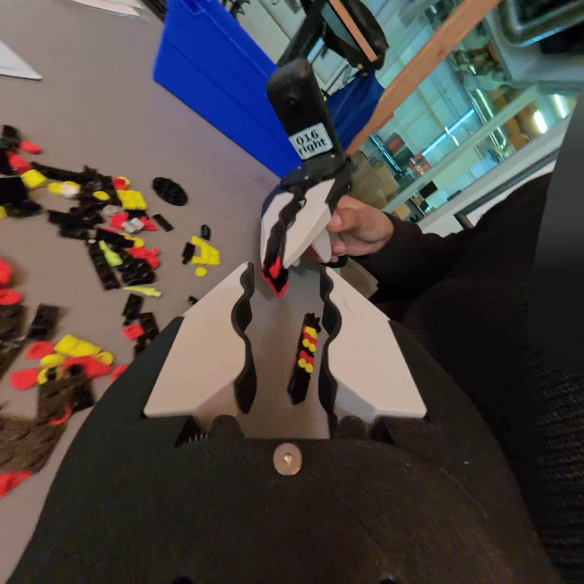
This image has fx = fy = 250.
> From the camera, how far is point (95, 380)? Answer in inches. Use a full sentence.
Seen from the camera, point (95, 380) lies at a depth of 4.8 in.
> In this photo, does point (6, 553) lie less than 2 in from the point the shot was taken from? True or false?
False.
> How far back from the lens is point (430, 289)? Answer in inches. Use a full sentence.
Along the camera's viewing axis, point (430, 289) is 11.6 in out.
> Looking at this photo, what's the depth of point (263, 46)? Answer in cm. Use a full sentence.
Measured from the camera, point (263, 46) is 396.8 cm away.
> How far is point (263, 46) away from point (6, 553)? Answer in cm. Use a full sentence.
From point (263, 46) to point (6, 553) it is 562.8 cm.
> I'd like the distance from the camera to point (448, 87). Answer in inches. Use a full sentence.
Point (448, 87) is at a depth of 179.5 in.
